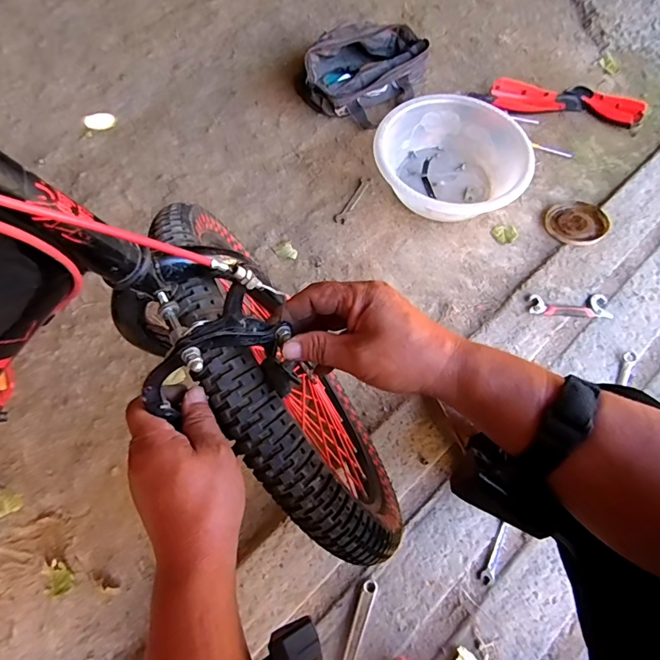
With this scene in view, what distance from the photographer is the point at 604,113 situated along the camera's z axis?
3.755ft

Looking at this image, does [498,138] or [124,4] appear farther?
[124,4]

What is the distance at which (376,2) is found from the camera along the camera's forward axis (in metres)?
1.324

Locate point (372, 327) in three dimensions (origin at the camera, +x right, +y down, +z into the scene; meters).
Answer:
(0.030, -0.001, 0.310)

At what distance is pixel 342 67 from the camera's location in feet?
3.967

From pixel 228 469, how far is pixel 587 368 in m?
0.775

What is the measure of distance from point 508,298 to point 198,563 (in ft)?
2.647

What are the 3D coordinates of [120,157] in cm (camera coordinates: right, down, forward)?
(-49.1, -40.4, 104.3)

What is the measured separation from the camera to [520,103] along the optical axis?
1.164m

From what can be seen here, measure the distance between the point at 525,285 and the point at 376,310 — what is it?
717 millimetres

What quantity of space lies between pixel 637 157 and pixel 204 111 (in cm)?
107.9

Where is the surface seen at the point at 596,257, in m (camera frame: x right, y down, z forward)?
(0.568, -0.155, 0.949)

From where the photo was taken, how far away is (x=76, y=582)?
2.328 ft

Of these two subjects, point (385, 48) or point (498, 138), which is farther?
point (385, 48)

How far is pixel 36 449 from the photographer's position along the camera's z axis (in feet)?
2.559

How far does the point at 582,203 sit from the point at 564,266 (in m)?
0.183

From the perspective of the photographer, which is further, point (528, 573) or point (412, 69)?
point (412, 69)

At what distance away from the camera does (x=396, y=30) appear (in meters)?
1.162

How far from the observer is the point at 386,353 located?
0.302 metres

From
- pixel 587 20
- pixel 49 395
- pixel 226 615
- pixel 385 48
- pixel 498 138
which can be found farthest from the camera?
pixel 587 20

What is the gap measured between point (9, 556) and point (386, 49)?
4.494 ft

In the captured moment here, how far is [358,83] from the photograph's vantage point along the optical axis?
1076 mm

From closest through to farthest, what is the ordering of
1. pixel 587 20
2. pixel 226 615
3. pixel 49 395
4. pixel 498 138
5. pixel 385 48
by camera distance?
pixel 226 615, pixel 49 395, pixel 498 138, pixel 385 48, pixel 587 20
